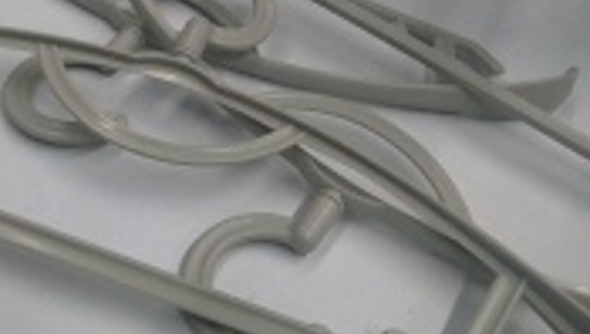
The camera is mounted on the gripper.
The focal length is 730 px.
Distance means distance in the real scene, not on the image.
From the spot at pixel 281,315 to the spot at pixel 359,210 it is 0.071m.
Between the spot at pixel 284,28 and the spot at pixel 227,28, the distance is 0.034m.
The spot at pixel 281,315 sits 0.275m from the camera.
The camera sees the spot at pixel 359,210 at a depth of 0.327m.
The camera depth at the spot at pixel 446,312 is 0.305m.
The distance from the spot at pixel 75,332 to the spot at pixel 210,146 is 0.103m.
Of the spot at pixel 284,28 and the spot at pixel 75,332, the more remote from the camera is the spot at pixel 284,28.
